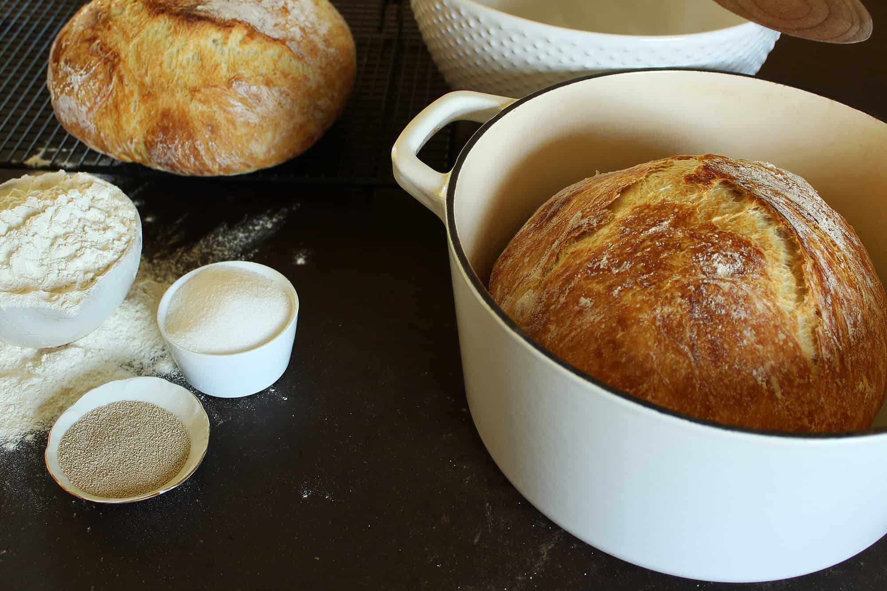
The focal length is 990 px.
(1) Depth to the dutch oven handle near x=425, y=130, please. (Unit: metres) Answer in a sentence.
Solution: Relative to the camera, the dutch oven handle near x=425, y=130 sits at a depth of 0.521 m.
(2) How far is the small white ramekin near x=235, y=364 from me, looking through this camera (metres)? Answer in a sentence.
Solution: The camera's distance to the small white ramekin near x=235, y=364 comes out to 0.539 m.
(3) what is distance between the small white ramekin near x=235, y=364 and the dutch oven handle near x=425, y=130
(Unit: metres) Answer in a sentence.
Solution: The straight-line distance between the small white ramekin near x=235, y=364 and the dutch oven handle near x=425, y=130 is 0.163 m.
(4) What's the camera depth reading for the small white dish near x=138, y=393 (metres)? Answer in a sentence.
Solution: The small white dish near x=138, y=393 lies at roughly 0.548 m from the camera.
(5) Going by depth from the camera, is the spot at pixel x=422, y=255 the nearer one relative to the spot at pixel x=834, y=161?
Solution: no
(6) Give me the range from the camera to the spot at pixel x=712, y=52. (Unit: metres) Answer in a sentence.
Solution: The distance between the lens and the spot at pixel x=712, y=52 is 0.589 m.
